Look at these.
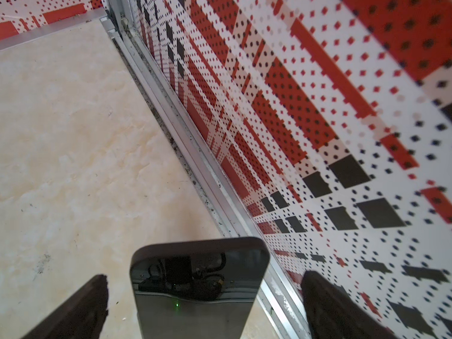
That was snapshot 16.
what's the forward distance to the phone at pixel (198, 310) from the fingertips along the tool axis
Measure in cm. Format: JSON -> {"answer_cm": 1.1}
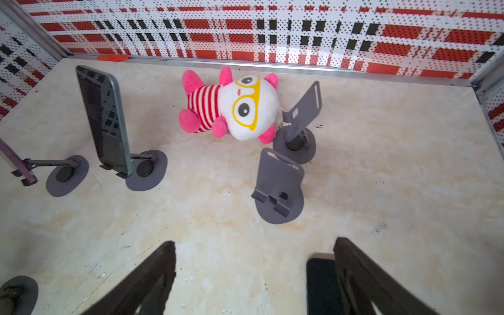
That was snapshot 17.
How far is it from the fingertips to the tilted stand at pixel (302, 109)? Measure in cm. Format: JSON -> {"answer_cm": 22.5}
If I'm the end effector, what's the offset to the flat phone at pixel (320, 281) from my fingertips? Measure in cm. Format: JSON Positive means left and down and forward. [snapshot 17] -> {"left_cm": -9.1, "down_cm": 16.8, "forward_cm": 8.0}
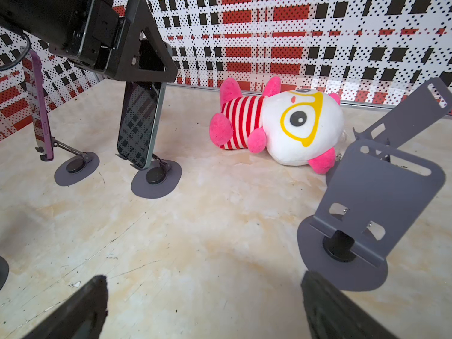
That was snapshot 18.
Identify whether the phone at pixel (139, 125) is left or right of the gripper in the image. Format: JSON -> {"answer": "left"}
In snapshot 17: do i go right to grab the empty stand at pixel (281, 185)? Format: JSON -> {"answer": true}
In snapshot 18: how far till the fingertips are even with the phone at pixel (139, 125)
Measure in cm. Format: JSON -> {"answer_cm": 20.6}
